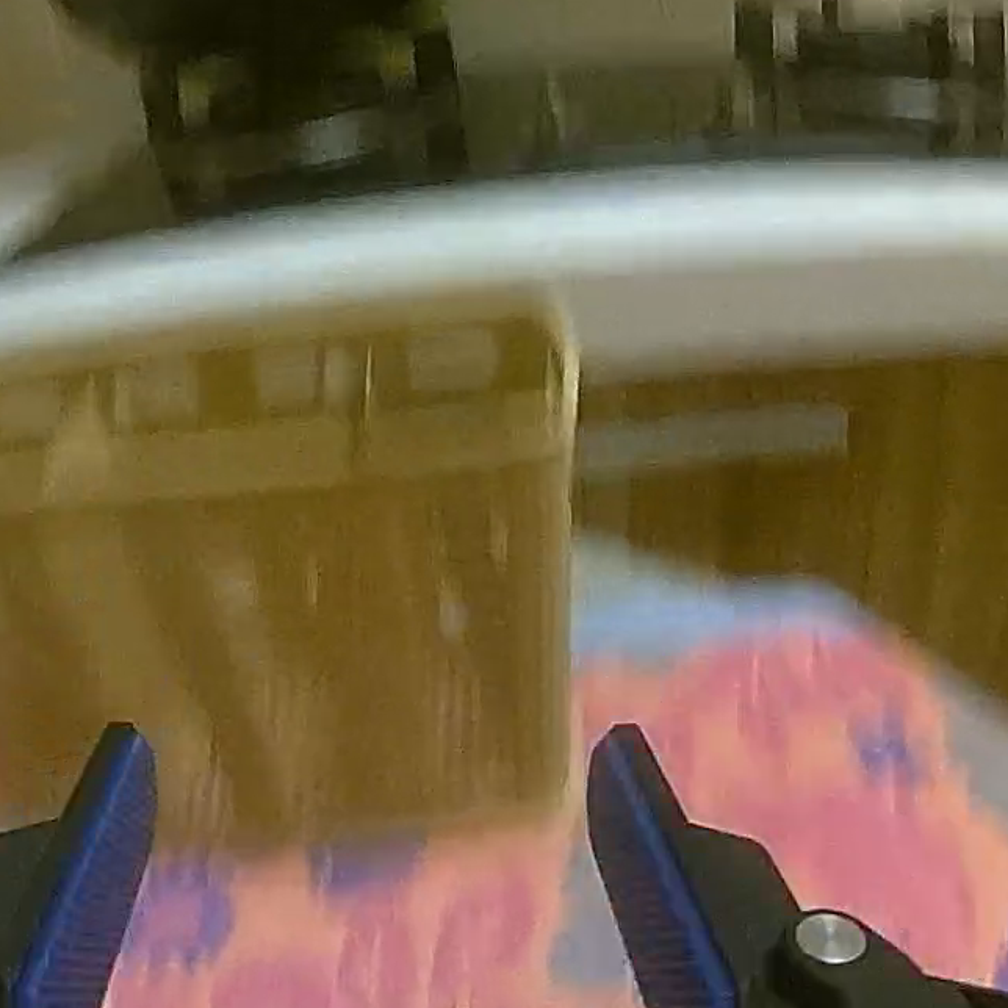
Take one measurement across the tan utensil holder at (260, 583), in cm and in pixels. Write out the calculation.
Real size ~ 15.4 cm
Edge pixels: (196, 331), (247, 844)
Size in the image = sqrt((247 - 196)**2 + (844 - 331)**2) = 516 px
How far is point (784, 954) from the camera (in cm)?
7.1
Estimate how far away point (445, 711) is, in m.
0.25
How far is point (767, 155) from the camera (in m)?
0.43
